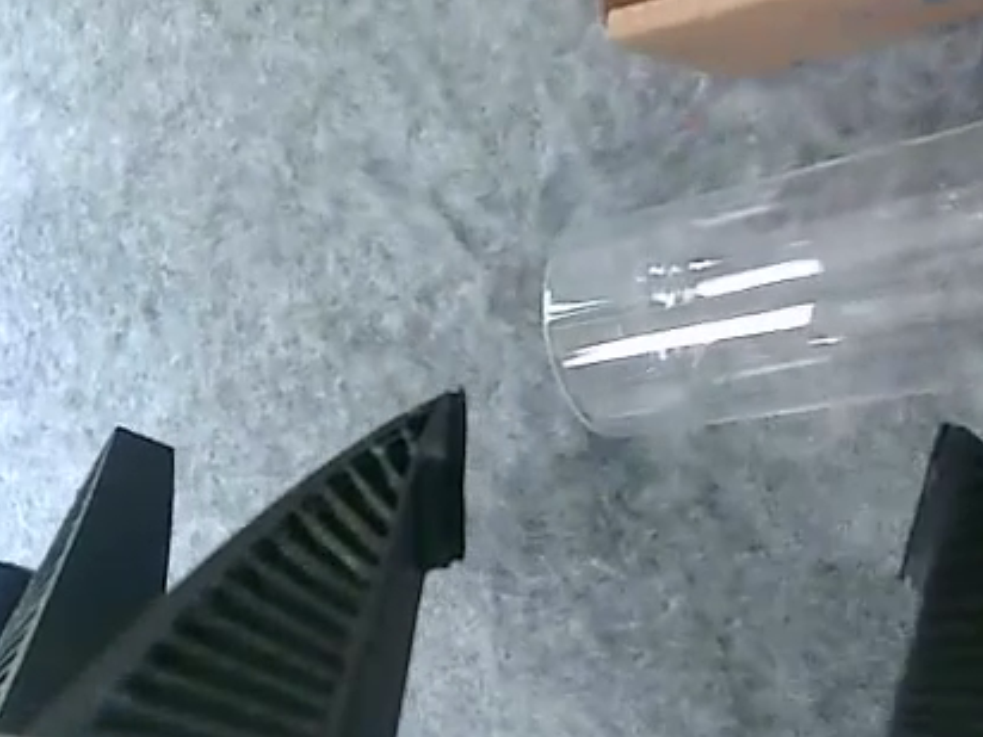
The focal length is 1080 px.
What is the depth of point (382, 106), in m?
0.284
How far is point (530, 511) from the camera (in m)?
0.266
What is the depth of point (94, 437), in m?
0.368
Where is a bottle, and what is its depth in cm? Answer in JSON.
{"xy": [962, 258], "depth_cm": 19.9}
